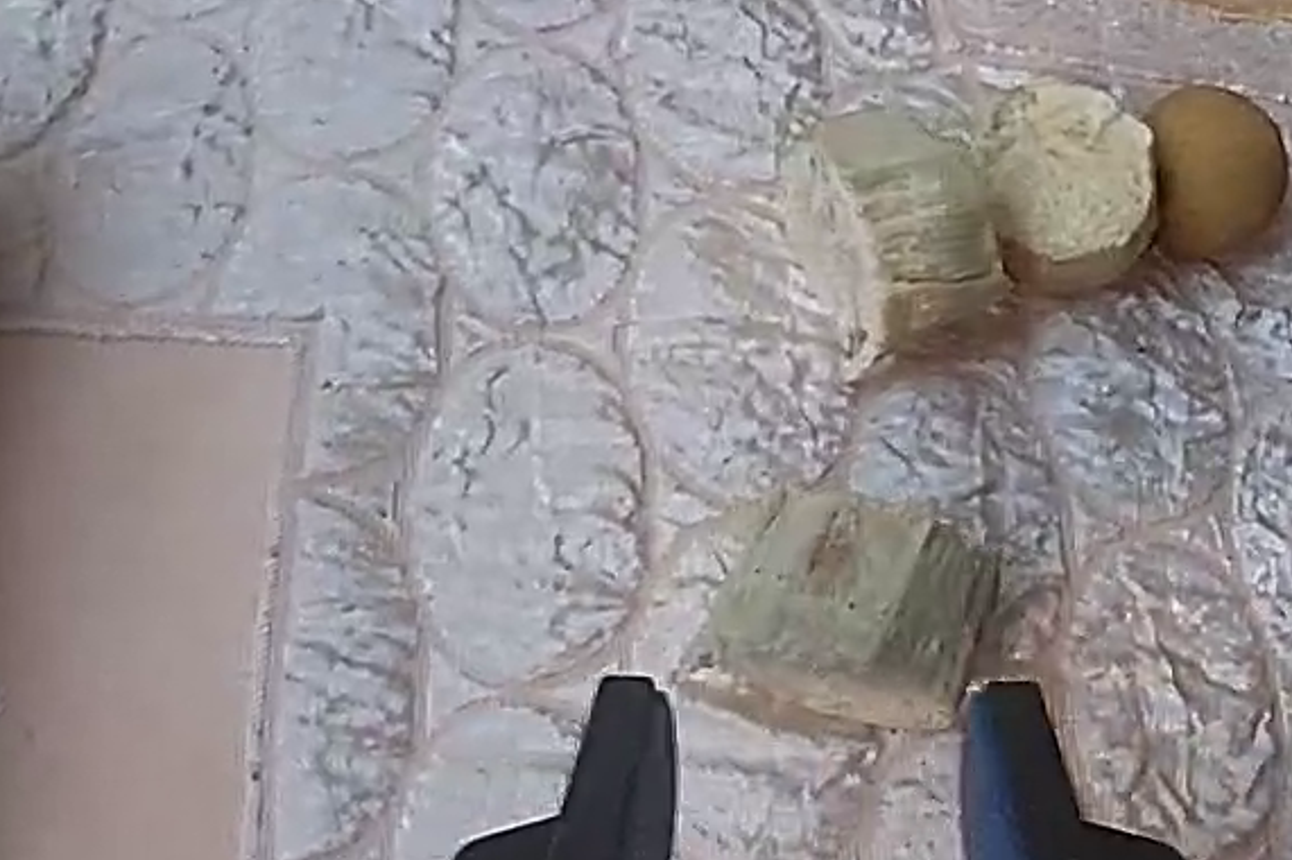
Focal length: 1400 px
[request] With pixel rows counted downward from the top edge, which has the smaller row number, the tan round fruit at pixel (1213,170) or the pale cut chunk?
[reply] the tan round fruit
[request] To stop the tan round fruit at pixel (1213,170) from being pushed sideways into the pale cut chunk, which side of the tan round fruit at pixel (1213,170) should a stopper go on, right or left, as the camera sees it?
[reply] left
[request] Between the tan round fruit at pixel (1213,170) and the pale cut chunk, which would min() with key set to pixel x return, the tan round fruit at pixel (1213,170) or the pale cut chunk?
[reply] the pale cut chunk
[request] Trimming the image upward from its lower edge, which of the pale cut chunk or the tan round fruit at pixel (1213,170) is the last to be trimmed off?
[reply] the tan round fruit
